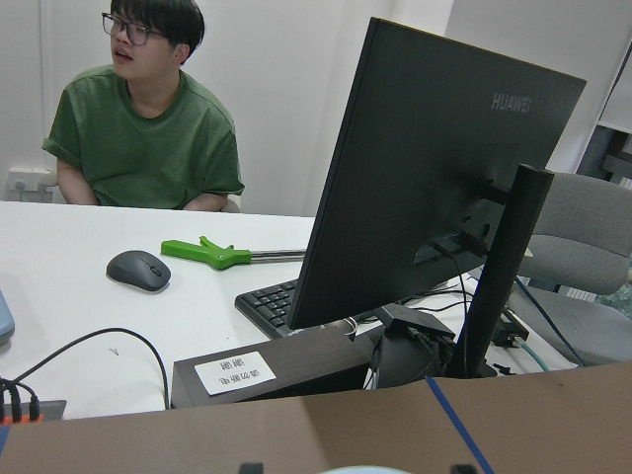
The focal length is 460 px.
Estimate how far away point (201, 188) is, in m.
1.376
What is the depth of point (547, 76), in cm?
60.1
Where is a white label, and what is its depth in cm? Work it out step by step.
Pixel: (242, 370)
Endpoints: (202, 381), (267, 364)
Size in the image = √((267 − 202)² + (381 − 364)²) = 67 px
Real size ≈ 7.7 cm
Distance = focal length × real size ÷ size in the image = 460 × 7.7 ÷ 67 = 52.9 cm
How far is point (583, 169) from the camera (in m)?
2.142
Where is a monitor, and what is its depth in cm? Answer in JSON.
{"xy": [444, 118], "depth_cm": 47.2}
